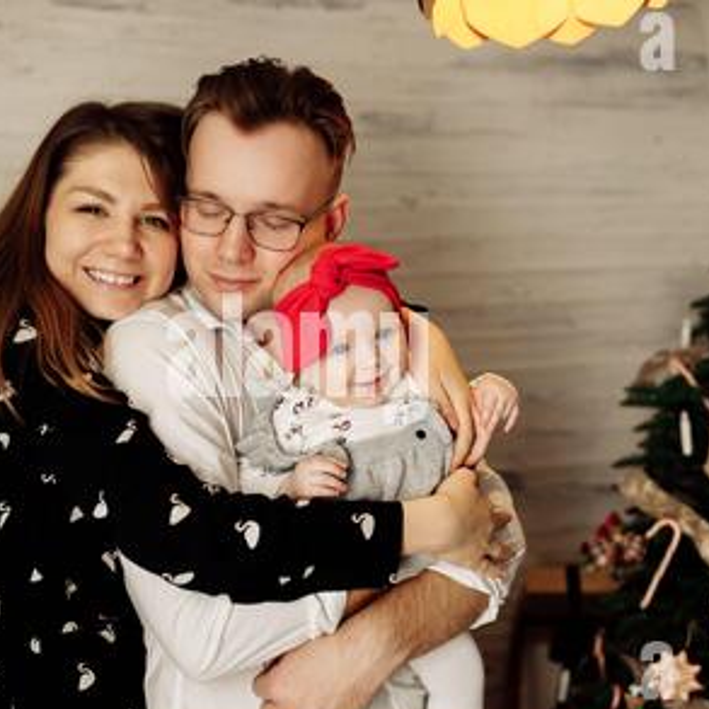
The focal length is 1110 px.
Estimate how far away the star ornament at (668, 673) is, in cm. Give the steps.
Edge pixels: (641, 684), (701, 684)
Actual size ≈ 7.3 cm
Apparent size = 701 - 641 = 60 px
Depth = focal length · actual size / apparent size = 1110 · 7.3 / 60 = 135.1 cm
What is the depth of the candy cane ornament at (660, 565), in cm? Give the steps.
Edge pixels: (674, 520), (639, 609)
Actual size ≈ 12.0 cm
Apparent size = √((674 - 639)² + (609 - 520)²) = 96 px
Depth = focal length · actual size / apparent size = 1110 · 12.0 / 96 = 138.8 cm
